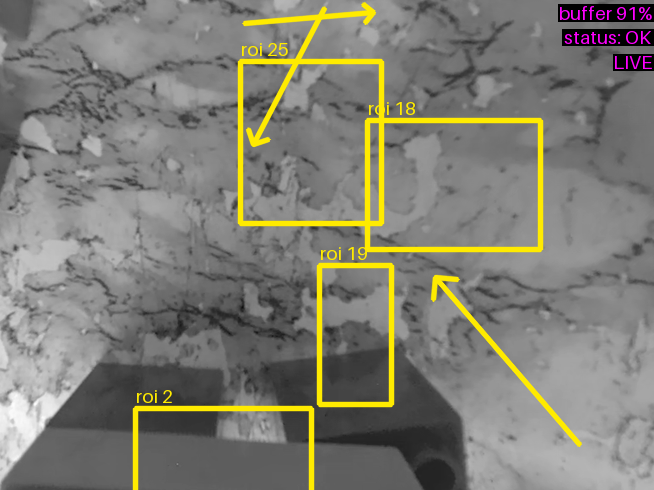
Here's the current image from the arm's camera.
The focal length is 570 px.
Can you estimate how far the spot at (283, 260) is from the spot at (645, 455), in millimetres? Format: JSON {"result_mm": 100}
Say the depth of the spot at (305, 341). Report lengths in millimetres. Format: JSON {"result_mm": 142}
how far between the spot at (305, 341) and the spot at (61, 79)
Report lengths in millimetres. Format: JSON {"result_mm": 83}
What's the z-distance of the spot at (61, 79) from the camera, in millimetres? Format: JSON {"result_mm": 122}
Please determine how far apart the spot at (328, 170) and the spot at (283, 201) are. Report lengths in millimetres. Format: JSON {"result_mm": 12}
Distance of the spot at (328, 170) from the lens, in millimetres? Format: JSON {"result_mm": 138}
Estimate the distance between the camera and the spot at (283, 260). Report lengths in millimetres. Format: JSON {"result_mm": 138}
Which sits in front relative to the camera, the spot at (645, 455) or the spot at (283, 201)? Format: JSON {"result": "spot at (283, 201)"}
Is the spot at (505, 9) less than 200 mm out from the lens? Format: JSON {"result": true}
